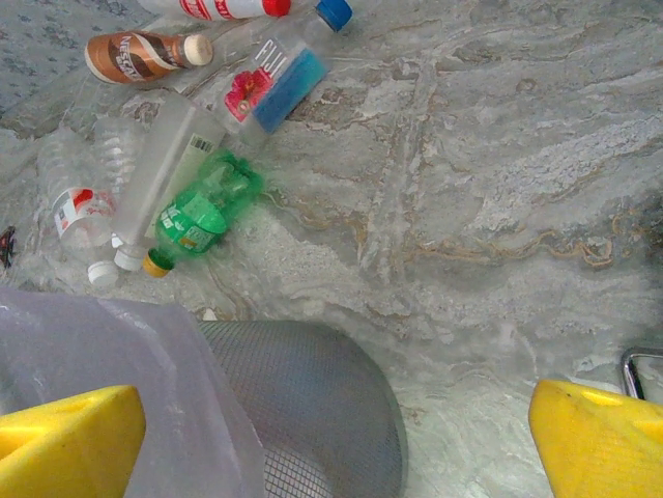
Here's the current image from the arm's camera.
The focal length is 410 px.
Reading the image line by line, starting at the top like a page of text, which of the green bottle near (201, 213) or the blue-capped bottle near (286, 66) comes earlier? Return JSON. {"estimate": "the blue-capped bottle"}
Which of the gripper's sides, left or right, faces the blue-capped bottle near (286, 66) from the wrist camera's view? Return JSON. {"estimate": "left"}
